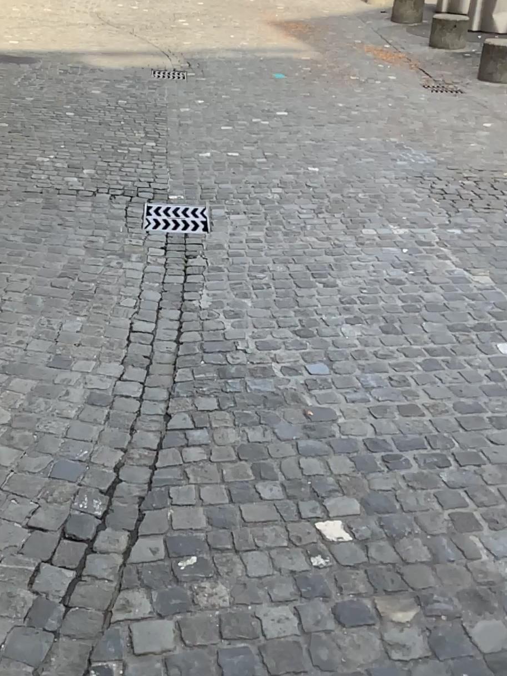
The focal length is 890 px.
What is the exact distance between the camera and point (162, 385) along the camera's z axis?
10.6 feet

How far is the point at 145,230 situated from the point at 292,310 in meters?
1.20

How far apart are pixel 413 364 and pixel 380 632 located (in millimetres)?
1442

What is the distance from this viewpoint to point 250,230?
15.7 feet

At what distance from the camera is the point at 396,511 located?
2.60m

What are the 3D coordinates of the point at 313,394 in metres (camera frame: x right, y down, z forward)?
(0.21, 0.20, 3.22)

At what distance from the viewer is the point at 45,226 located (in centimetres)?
460

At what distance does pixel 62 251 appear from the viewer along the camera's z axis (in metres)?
4.30

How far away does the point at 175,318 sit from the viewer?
3744mm

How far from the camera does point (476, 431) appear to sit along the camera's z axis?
9.87ft

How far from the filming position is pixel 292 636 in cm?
214

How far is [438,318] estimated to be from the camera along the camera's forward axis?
3.83m

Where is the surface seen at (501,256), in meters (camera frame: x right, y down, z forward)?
(1.26, -0.42, 4.58)

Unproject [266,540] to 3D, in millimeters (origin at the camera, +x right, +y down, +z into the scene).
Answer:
(36, 549, 2457)
